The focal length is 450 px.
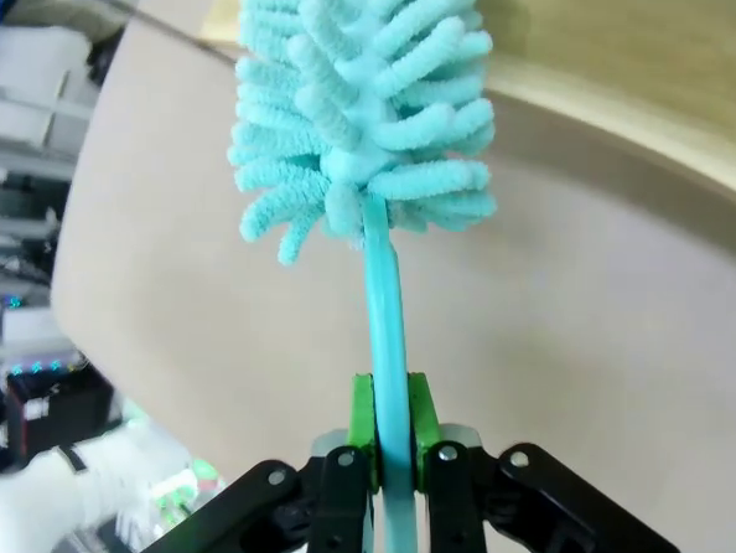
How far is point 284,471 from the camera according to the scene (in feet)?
0.359

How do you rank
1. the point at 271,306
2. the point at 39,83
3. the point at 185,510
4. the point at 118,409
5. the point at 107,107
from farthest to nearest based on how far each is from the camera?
1. the point at 39,83
2. the point at 118,409
3. the point at 185,510
4. the point at 107,107
5. the point at 271,306

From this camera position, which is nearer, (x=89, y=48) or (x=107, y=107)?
(x=107, y=107)

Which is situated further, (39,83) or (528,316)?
(39,83)

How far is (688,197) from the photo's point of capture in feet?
0.828

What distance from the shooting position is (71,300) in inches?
21.17

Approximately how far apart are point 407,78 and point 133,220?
44.3 cm

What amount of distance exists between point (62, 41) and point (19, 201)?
1.254 meters

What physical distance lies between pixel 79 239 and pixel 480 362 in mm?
538

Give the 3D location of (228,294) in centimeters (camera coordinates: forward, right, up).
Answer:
(41.0, -13.3, -1.7)

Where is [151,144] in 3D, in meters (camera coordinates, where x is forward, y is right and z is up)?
(0.463, -0.252, 0.154)

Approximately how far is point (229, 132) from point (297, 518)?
15.39 inches

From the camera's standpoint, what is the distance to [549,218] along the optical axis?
0.969ft

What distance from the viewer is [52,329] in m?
1.743

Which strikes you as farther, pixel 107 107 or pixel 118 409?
pixel 118 409

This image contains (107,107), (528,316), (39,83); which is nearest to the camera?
(528,316)

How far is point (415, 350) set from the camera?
33.6cm

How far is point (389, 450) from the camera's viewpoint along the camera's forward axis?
0.123 metres

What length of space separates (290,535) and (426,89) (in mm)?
145

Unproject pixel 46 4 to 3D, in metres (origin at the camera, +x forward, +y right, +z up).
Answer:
(1.296, -1.386, 1.177)

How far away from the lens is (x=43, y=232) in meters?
1.551

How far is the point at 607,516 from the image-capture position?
86 mm

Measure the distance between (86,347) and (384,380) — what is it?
55.8 cm
